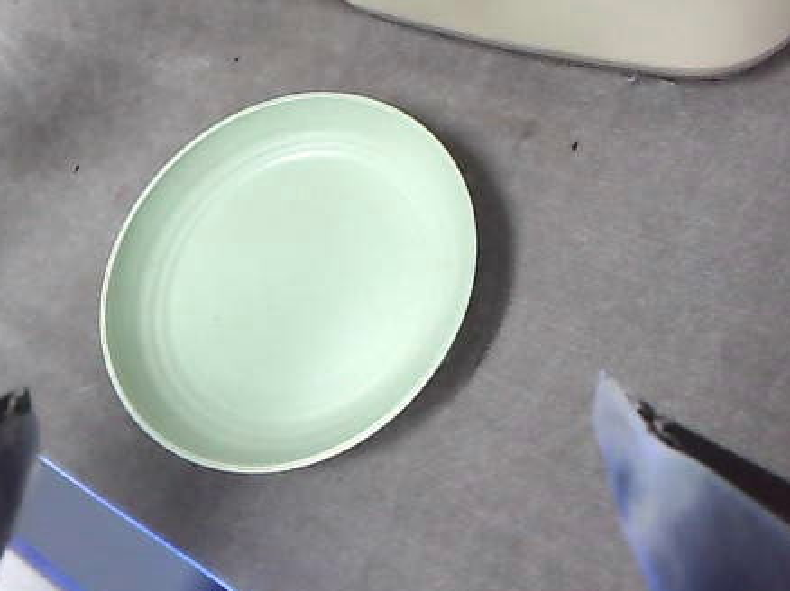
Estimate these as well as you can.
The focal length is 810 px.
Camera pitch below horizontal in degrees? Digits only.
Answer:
63
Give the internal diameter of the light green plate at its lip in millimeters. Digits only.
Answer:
181
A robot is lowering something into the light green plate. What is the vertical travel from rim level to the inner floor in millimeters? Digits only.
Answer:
21
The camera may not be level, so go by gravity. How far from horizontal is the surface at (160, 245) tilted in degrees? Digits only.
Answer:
39
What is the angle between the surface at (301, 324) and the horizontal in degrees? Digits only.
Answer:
2
